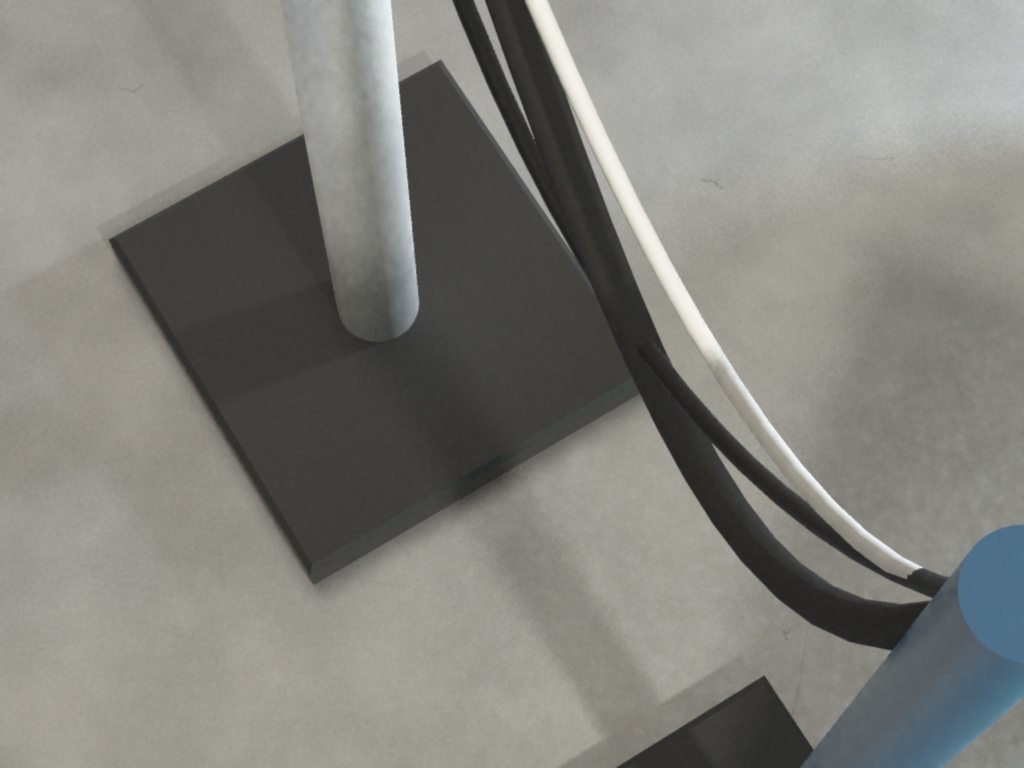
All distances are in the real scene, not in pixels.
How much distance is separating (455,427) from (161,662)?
0.353 ft

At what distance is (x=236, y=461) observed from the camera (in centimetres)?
63.3

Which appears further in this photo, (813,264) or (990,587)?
(813,264)

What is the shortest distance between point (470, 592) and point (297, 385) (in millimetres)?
78

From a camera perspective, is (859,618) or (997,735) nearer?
(859,618)

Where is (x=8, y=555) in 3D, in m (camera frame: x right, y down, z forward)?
(-0.146, 0.050, 0.623)

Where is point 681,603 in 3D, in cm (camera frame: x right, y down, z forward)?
(4.9, 6.3, 62.0)

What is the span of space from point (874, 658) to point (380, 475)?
0.151 metres

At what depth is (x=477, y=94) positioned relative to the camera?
2.213ft

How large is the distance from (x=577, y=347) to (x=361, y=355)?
63mm

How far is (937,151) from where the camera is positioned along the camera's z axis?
669 millimetres

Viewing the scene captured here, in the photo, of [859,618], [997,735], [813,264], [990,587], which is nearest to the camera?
[990,587]

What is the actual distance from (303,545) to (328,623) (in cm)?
2.5

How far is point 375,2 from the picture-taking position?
0.454 metres

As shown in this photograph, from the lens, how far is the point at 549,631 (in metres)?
0.617

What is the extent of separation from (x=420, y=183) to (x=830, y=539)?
0.332 m

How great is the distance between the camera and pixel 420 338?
63.1 centimetres

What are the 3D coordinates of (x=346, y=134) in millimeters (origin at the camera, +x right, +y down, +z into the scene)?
(-39, -58, 502)

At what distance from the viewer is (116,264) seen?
0.654 metres

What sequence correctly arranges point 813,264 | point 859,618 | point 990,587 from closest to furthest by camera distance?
1. point 990,587
2. point 859,618
3. point 813,264

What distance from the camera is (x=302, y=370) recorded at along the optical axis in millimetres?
627

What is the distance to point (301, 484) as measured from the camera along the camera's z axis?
0.615 metres
